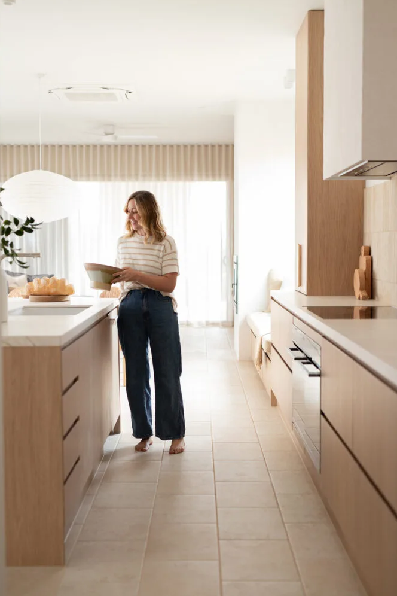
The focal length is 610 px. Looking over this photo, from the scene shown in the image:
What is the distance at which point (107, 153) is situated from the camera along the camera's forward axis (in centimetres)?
832

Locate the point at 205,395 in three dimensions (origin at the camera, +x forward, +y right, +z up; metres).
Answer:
(4.66, 0.05, -0.74)

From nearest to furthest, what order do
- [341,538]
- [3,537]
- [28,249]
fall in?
[3,537] → [341,538] → [28,249]

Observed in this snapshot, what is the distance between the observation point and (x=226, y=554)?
2182mm

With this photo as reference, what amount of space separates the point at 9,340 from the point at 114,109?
5.11m

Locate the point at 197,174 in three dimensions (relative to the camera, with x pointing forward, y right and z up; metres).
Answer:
(8.38, -0.02, 1.70)

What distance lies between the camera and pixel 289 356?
332 centimetres

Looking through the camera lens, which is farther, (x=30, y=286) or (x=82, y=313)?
(x=30, y=286)

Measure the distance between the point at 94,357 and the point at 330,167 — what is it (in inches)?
58.7

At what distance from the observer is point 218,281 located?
855cm

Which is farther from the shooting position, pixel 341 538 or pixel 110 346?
pixel 110 346

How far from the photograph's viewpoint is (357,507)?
1860 mm

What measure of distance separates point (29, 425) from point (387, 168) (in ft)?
6.44

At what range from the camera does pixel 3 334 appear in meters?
2.10

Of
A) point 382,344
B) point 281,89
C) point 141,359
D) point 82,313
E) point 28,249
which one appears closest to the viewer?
point 382,344

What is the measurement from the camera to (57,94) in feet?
19.3

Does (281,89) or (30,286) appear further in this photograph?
(281,89)

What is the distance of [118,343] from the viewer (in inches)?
148

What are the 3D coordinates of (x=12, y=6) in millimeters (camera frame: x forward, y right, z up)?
(3680, -1123, 1757)

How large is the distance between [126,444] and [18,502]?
4.62 feet

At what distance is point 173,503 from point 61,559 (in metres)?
0.64

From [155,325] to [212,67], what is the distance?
2.77m

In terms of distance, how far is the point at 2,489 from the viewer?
1329 mm
